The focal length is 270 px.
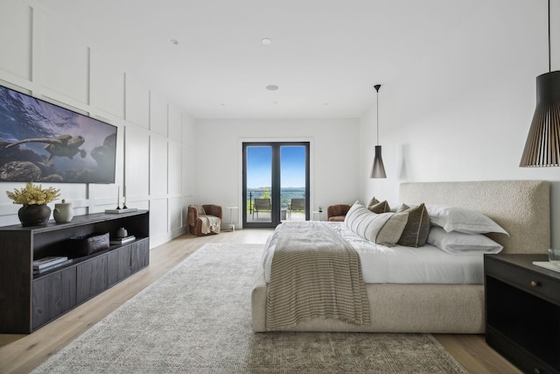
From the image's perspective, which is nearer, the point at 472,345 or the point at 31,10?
the point at 472,345

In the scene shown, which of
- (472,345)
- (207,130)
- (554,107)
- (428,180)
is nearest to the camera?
(554,107)

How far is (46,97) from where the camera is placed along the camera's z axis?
2.62 m

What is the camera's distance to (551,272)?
4.64 ft

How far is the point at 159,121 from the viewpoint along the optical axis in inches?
199

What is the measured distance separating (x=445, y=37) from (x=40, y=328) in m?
4.75

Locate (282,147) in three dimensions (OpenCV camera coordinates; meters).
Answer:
(0.06, -1.01, 6.95)

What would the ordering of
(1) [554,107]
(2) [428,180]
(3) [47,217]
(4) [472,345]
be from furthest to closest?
(2) [428,180], (3) [47,217], (4) [472,345], (1) [554,107]

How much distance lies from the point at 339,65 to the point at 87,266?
12.7 ft

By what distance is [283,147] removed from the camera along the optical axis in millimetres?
6957

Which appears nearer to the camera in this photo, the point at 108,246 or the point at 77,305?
the point at 77,305

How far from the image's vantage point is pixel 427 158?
11.4ft

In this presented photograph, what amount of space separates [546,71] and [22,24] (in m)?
4.20

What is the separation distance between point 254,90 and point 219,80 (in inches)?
28.1

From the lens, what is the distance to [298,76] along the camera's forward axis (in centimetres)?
424

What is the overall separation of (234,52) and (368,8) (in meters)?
1.69

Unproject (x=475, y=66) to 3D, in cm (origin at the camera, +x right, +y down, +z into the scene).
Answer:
(187, -116, 259)

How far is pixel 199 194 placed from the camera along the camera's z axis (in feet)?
22.7

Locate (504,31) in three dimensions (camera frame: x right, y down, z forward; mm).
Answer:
(1873, -1300, 2252)

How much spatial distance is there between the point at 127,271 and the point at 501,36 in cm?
450

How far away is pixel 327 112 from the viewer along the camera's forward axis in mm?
6328

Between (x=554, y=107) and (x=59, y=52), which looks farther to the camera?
(x=59, y=52)

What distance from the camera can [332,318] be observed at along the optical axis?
6.39 ft
